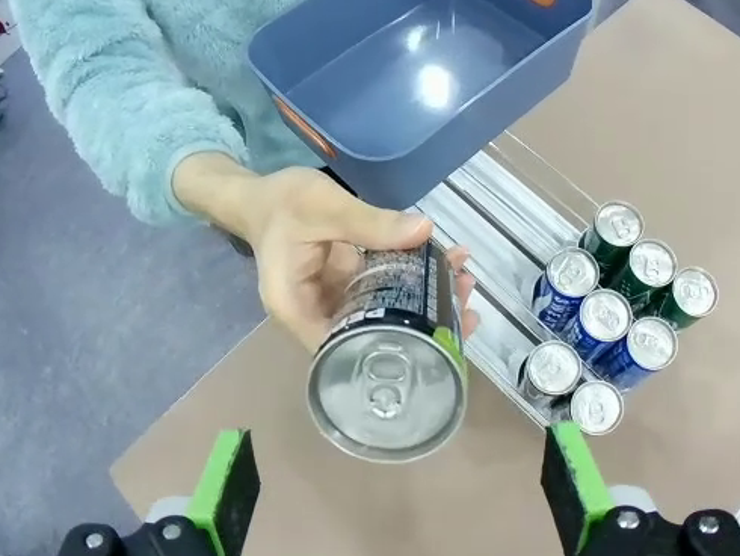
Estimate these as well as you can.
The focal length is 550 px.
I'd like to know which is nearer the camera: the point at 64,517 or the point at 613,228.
point at 613,228
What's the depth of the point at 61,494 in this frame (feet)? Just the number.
4.9
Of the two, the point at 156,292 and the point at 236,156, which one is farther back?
point at 156,292
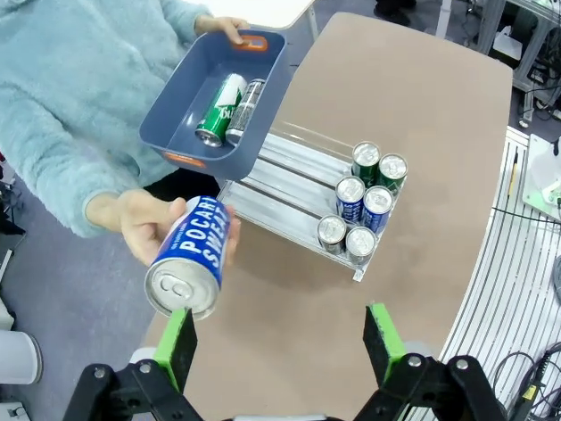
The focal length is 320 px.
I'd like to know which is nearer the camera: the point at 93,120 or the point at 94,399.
point at 94,399
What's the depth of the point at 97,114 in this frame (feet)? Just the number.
1.7
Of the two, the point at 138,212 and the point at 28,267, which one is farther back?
point at 28,267
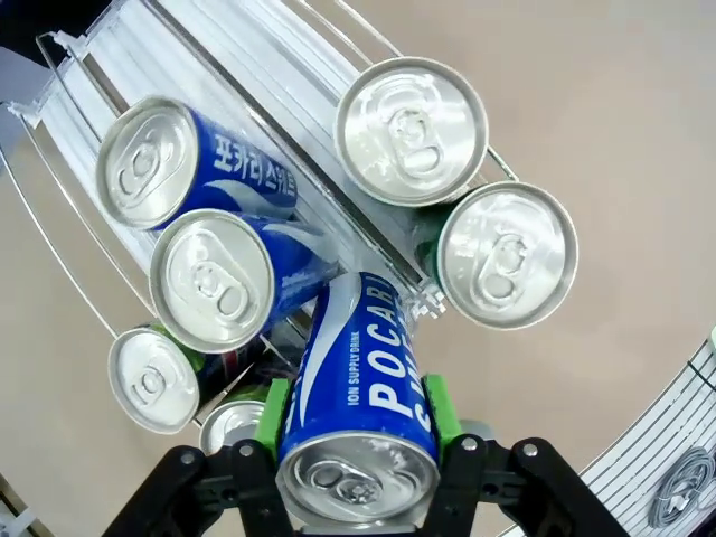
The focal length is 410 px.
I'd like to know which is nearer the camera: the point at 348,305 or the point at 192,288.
point at 192,288
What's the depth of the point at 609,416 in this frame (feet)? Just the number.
0.9
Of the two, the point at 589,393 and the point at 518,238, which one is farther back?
point at 589,393
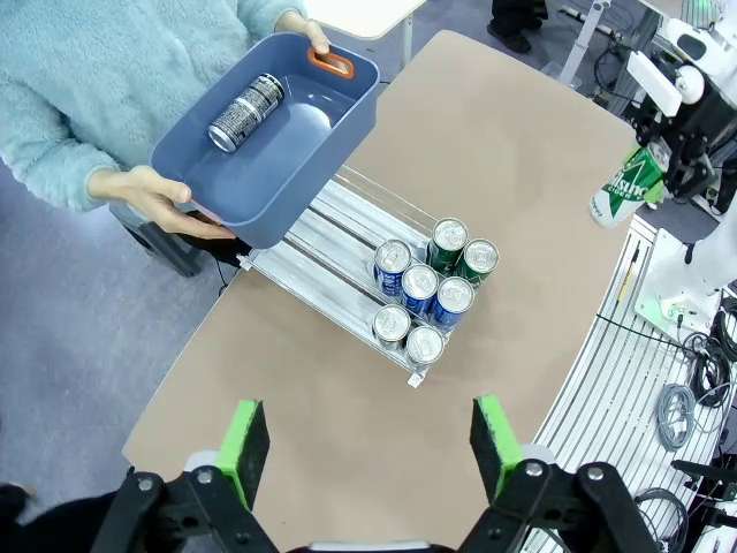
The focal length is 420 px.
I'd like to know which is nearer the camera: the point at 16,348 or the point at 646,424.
point at 646,424
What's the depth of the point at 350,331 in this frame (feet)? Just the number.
2.3
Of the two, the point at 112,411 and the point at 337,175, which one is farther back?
point at 112,411
